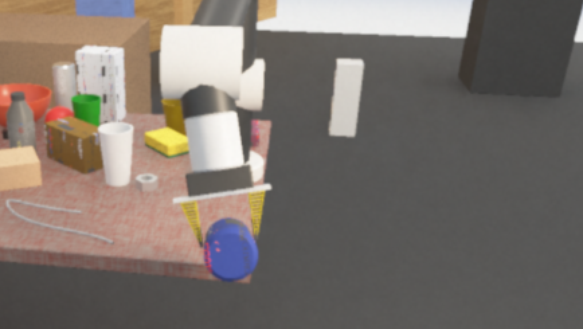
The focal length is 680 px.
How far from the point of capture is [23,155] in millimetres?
1283

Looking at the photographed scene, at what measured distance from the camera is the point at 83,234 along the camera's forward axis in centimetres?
110.5

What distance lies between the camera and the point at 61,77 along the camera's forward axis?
5.236ft

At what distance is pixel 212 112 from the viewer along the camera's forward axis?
0.891m

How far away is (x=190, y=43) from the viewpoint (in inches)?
34.57

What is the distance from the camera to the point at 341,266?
2323 millimetres

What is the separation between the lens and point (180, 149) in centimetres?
146.2

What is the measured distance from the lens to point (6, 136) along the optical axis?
148.6cm

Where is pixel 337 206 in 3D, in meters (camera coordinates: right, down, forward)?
(0.178, 0.167, 2.760)

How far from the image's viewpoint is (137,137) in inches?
61.19
